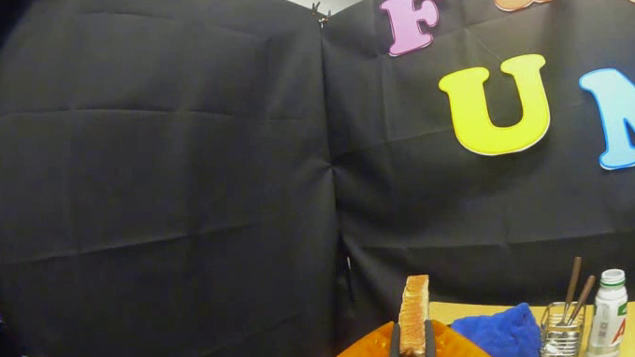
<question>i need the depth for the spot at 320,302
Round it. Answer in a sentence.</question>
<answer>The depth of the spot at 320,302 is 97 cm.</answer>
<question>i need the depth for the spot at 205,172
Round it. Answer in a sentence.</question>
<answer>The depth of the spot at 205,172 is 80 cm.</answer>
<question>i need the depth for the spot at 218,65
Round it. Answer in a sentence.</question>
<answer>The depth of the spot at 218,65 is 85 cm.</answer>
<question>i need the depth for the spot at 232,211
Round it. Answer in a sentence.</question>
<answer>The depth of the spot at 232,211 is 83 cm.</answer>
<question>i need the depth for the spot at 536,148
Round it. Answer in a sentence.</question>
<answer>The depth of the spot at 536,148 is 62 cm.</answer>
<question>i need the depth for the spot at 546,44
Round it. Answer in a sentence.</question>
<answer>The depth of the spot at 546,44 is 59 cm.</answer>
